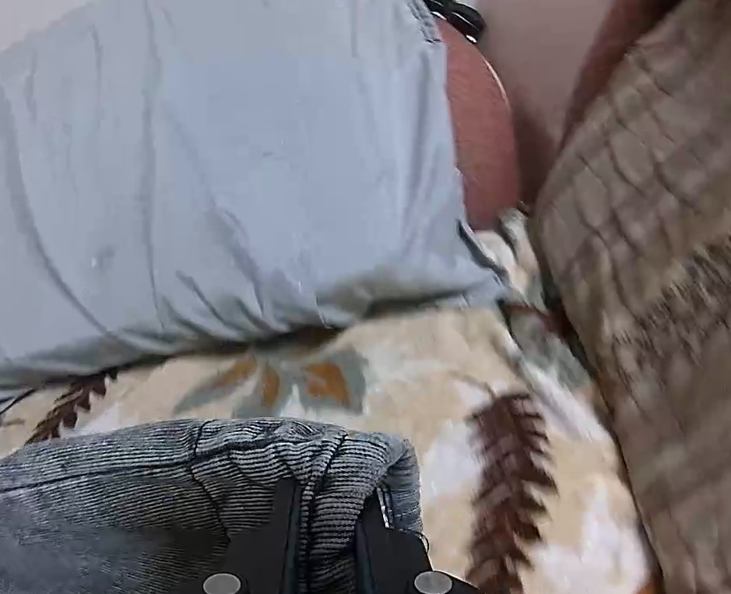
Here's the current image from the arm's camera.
> Roughly how far is pixel (x=152, y=395) from pixel (x=648, y=537) in the actual scene?
Approx. 38.4 cm.
> How do pixel (x=152, y=395) and pixel (x=425, y=489) compare, which is closer to the camera?
Pixel (x=425, y=489).
> quick q: pixel (x=458, y=560) under 20 cm from the cam? Answer yes or no.
No.
> In this picture, how far from the camera is pixel (x=322, y=216)?
Approx. 33.9 cm.
